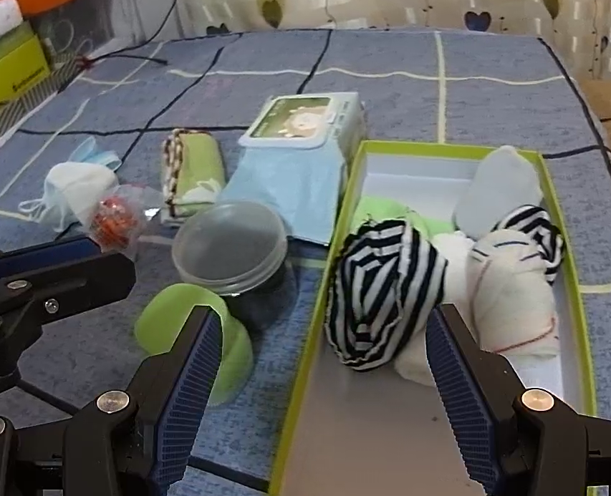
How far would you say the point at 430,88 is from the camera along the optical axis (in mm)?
474

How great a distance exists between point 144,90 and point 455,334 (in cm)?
59.4

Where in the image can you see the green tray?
(574, 258)

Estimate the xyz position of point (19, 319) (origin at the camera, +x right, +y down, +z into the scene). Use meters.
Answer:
(-0.083, 0.023, 0.108)

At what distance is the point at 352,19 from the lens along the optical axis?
0.651 metres

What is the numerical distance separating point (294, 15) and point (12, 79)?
1.743ft

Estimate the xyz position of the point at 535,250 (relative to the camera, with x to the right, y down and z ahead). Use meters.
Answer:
(0.131, 0.004, 0.228)

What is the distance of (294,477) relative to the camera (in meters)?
0.211

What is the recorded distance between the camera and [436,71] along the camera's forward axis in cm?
50.4

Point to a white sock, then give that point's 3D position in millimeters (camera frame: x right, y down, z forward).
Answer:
(509, 287), at (107, 23, 215)

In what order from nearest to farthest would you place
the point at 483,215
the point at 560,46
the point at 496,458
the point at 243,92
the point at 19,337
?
the point at 496,458 → the point at 19,337 → the point at 483,215 → the point at 243,92 → the point at 560,46

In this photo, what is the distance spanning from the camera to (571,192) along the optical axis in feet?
1.069

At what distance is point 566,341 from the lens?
226mm

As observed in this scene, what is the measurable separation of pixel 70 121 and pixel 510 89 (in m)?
0.587

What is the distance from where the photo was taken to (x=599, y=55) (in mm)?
593

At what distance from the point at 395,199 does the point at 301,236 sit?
9.9cm

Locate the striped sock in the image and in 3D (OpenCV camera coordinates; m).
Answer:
(384,287), at (0.045, 0.023, 0.248)

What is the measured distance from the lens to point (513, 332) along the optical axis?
0.681 ft

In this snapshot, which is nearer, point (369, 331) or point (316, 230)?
point (369, 331)
